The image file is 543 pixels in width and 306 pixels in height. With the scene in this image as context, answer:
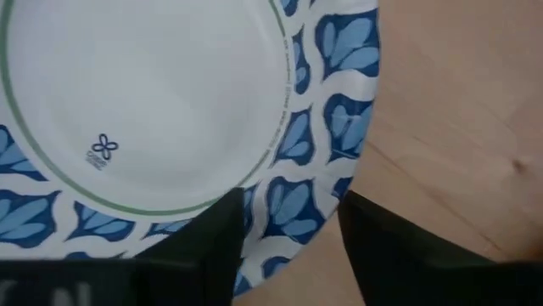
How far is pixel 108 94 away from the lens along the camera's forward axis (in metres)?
0.13

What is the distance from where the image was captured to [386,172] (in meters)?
0.13

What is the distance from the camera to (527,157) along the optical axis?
13.2 centimetres

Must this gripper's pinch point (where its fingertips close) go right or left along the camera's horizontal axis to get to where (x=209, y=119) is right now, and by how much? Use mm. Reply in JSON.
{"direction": "left", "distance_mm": 40}

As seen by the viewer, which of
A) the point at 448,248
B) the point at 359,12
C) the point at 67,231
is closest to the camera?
the point at 448,248

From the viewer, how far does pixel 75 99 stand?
131mm

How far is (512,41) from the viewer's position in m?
0.12

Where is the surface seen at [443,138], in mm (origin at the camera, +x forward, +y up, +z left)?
(132, 7, -83)

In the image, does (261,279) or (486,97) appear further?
(486,97)

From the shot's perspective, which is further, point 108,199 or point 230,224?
point 108,199

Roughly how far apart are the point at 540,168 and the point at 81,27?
9.02 inches

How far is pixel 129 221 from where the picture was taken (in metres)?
0.13

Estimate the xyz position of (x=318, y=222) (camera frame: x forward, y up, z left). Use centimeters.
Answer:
(9.6, -2.4, -1.7)

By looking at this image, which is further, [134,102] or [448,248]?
[134,102]

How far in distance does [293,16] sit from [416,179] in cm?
9.6

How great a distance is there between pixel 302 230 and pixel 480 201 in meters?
0.10

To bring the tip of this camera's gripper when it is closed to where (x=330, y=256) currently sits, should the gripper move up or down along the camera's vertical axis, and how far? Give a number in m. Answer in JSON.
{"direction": "down", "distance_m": 0.035}

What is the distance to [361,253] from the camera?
0.09 m

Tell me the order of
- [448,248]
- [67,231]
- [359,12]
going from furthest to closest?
[67,231], [359,12], [448,248]

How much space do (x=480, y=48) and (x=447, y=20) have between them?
20mm

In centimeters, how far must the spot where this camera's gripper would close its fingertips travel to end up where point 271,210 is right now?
1.2

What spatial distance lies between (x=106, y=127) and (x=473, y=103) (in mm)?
176

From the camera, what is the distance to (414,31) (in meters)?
0.12

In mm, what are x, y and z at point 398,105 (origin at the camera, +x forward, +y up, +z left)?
(130, 22, -60)

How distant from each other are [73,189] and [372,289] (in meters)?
0.14

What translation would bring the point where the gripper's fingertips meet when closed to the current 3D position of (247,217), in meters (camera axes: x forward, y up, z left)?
(0.001, -0.008, 0.020)

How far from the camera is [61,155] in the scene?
0.444 feet
